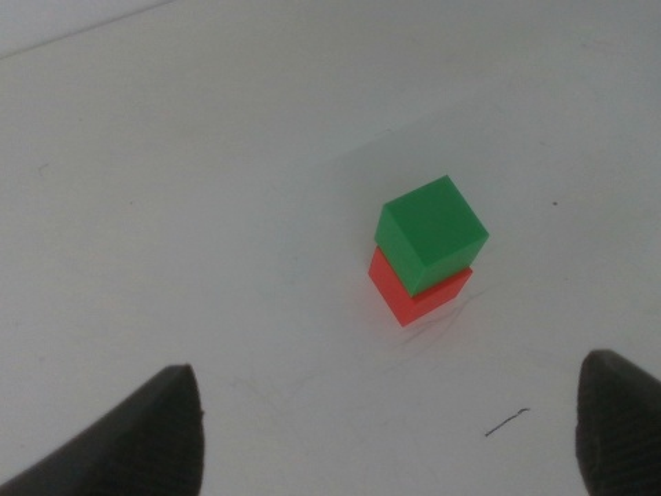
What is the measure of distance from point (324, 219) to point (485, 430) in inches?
8.07

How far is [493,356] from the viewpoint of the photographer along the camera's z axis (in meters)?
0.457

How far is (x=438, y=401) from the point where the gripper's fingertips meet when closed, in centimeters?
33.7

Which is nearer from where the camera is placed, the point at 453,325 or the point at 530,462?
the point at 530,462

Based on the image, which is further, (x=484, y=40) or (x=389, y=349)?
(x=484, y=40)

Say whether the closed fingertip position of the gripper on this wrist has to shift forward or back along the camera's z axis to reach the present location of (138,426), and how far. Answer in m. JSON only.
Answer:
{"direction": "back", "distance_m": 0.023}

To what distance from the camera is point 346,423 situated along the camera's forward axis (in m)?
0.432

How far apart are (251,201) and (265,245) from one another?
0.142 feet

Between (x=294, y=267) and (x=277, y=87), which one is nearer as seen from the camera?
(x=294, y=267)

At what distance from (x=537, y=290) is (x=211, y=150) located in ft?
0.966

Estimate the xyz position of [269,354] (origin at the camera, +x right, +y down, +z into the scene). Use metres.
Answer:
(-0.044, 0.077, 0.455)

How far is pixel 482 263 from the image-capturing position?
49.4 centimetres

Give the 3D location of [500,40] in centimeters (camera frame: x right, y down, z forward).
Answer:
(17.0, -20.8, 61.8)

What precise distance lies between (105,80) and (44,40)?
57 millimetres

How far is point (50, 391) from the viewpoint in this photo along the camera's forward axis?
0.438 meters

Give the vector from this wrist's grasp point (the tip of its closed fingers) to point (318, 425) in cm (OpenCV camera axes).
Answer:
(-2.0, 9.1, 31.3)

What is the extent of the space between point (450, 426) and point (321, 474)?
0.311ft

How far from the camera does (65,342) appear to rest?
455 millimetres

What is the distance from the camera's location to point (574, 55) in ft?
1.995

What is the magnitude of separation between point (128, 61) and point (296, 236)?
0.770 ft

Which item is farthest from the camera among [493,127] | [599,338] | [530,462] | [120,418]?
[493,127]

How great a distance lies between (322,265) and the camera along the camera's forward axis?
0.490 m

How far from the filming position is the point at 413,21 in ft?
2.070

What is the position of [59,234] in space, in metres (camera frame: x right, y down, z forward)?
(-0.206, -0.010, 0.495)

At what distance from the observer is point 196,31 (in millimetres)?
604

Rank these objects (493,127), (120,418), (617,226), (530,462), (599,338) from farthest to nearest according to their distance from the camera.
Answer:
1. (493,127)
2. (617,226)
3. (599,338)
4. (530,462)
5. (120,418)

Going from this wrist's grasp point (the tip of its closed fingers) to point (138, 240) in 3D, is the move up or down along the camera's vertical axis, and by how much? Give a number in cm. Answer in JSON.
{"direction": "up", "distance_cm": 3.7}
